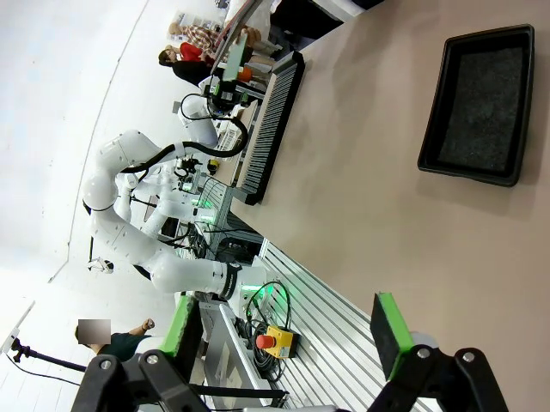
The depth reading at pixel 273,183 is 84 cm.
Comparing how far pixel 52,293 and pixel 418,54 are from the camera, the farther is pixel 52,293.
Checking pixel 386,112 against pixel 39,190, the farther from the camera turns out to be pixel 39,190.
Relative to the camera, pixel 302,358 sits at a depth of 75 cm.
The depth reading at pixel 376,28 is 54 cm.
